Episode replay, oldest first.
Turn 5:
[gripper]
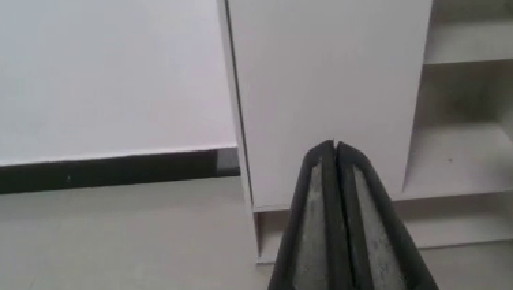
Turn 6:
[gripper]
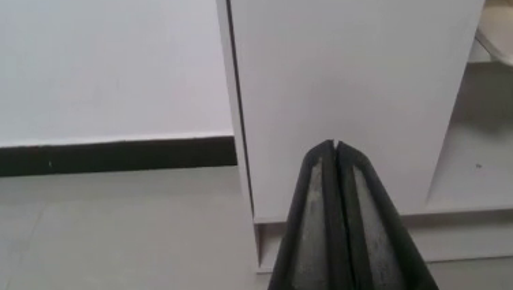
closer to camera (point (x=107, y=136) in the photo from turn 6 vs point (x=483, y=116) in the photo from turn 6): Point (x=483, y=116) in the photo from turn 6.
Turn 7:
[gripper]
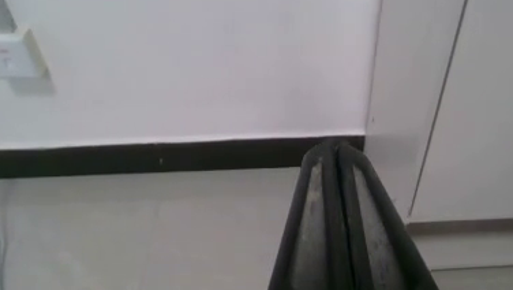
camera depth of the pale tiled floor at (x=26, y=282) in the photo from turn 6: 0.665 metres.
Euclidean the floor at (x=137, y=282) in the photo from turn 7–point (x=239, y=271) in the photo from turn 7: 0.147 metres.
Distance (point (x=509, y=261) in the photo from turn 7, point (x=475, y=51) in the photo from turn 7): 0.395 metres.
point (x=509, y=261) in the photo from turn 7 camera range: 0.619 metres.
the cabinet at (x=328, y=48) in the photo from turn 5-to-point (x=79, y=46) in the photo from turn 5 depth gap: 0.249 metres.
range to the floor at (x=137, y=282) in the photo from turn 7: 0.649 metres.
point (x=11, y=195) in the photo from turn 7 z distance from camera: 0.775 metres.
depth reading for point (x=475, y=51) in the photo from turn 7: 0.379 metres.
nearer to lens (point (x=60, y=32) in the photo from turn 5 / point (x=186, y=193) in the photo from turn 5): Point (x=60, y=32) in the photo from turn 5.
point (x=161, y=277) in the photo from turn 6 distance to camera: 0.651 metres.
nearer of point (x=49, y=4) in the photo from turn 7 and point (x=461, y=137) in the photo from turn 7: Point (x=461, y=137) in the photo from turn 7.
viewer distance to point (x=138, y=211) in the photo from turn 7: 0.735 metres.
